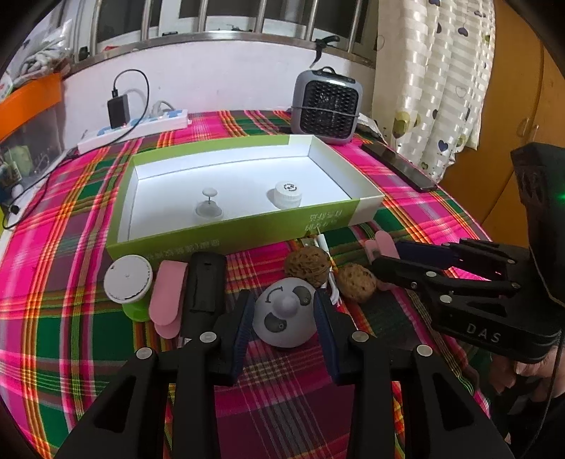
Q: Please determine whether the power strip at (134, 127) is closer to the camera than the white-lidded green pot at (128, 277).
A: no
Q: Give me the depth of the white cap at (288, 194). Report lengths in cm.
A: 19.8 centimetres
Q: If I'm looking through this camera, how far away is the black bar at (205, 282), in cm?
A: 12.5 centimetres
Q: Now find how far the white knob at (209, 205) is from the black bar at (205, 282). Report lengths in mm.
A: 74 millimetres
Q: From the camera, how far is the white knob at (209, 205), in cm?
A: 17.3 centimetres
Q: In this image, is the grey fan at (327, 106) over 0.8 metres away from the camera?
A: no
